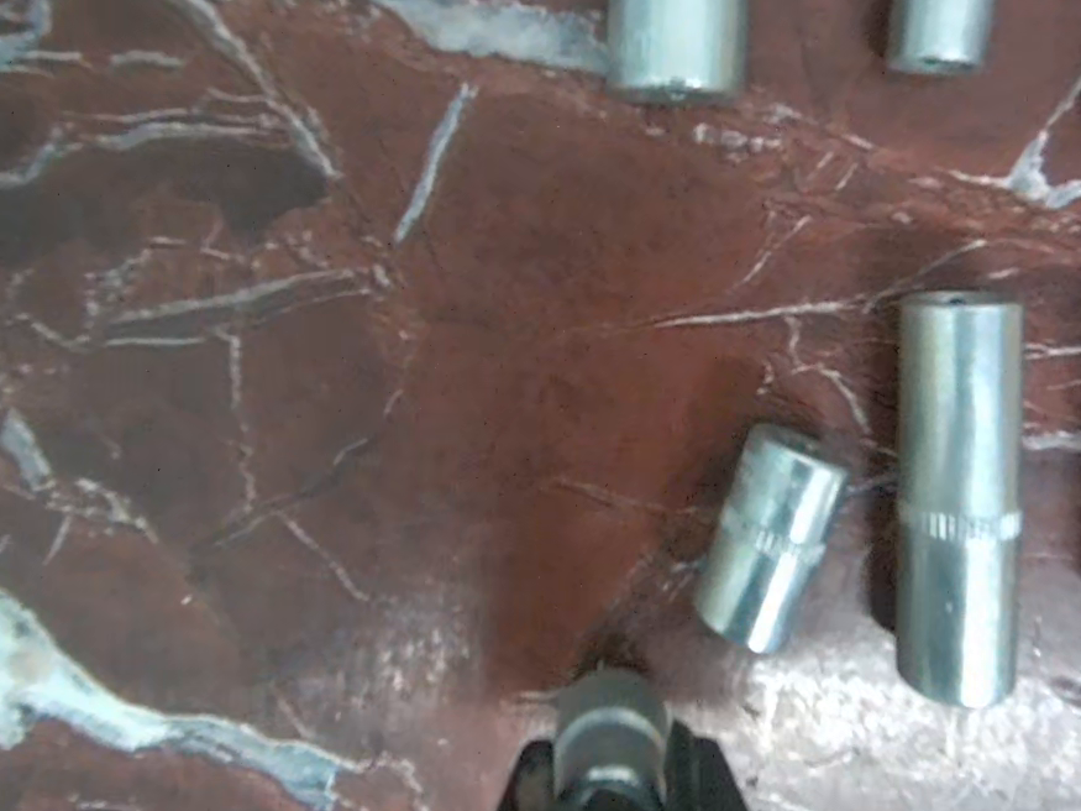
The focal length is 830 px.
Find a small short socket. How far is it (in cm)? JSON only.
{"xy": [786, 481], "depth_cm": 10.2}
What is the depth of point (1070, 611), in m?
0.116
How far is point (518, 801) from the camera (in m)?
0.082
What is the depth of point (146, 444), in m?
0.117
